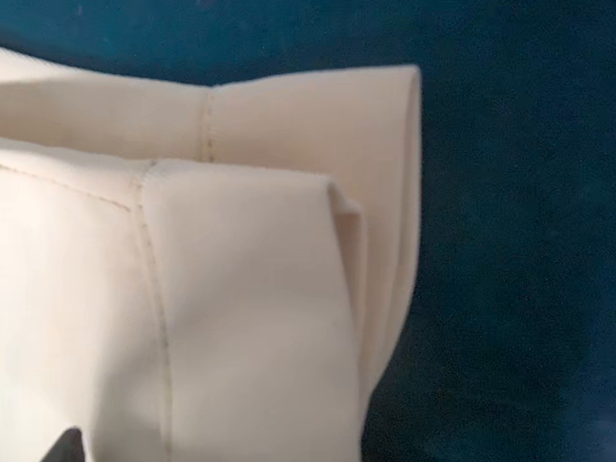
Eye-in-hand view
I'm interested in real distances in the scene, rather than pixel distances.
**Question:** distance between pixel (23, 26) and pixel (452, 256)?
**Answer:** 11.5 centimetres

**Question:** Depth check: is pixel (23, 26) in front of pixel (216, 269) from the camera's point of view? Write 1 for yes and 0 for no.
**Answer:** 0

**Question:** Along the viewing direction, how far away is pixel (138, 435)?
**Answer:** 8.1 centimetres

